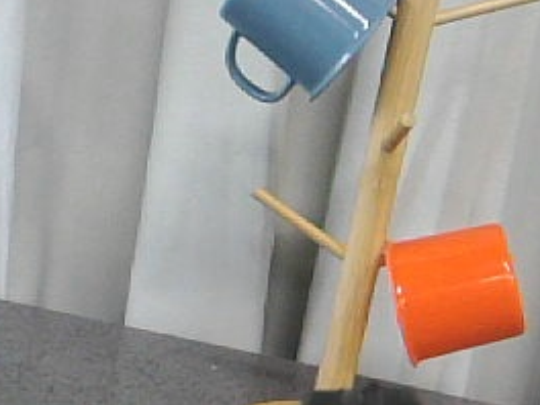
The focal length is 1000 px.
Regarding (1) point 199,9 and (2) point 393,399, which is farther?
(1) point 199,9

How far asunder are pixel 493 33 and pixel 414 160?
0.325ft

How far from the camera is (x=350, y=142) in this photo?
705 millimetres

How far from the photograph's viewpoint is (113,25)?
2.389 ft

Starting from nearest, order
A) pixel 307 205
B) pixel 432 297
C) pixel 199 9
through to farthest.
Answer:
pixel 432 297 < pixel 199 9 < pixel 307 205

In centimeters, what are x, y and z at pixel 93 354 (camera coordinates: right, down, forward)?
(-12.0, 10.4, 69.9)

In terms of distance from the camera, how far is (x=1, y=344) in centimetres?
69.2

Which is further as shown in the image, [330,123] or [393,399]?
[330,123]

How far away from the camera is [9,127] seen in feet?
2.36

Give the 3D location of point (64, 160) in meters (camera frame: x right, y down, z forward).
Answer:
(-0.148, -0.030, 0.751)

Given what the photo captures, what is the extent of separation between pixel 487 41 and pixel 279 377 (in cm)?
27.2

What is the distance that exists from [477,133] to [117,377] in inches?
11.41

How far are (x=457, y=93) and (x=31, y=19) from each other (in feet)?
0.95

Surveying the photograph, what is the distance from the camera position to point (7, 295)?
0.76m

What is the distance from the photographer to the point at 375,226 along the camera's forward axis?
1.808ft

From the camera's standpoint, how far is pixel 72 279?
0.78 metres

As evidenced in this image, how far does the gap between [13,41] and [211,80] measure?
0.439 ft

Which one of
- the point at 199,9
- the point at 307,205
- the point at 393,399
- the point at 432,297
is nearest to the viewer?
the point at 393,399

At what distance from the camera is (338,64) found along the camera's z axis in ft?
1.63

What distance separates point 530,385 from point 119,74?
380 mm

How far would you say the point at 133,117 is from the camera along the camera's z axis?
744 mm

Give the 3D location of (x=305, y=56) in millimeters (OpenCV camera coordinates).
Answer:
(18, -73, 505)
